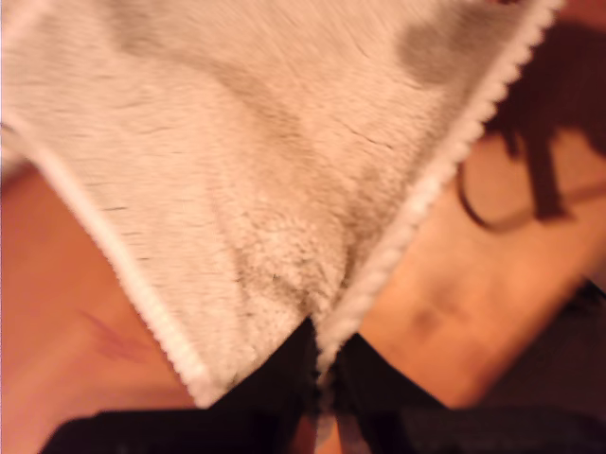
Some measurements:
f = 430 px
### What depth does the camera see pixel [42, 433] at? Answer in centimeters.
21.8 cm

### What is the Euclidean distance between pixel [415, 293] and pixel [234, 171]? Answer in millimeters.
123 mm

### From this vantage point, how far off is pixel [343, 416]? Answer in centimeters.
10.4 cm

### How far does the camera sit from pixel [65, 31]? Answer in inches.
7.0 in

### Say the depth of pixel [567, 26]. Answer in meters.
0.261 m

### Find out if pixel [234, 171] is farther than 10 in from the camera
no

